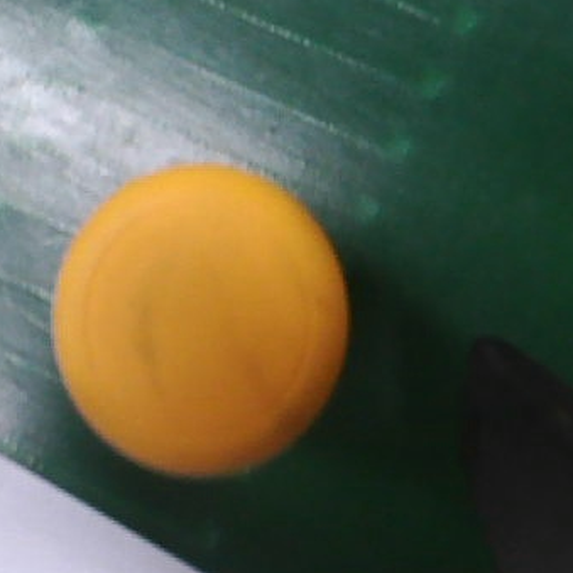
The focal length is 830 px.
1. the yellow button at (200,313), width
The span of the yellow button at (200,313) from edge to edge is 42 mm.
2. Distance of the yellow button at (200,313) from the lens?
By my estimate, the yellow button at (200,313) is 114 mm from the camera.
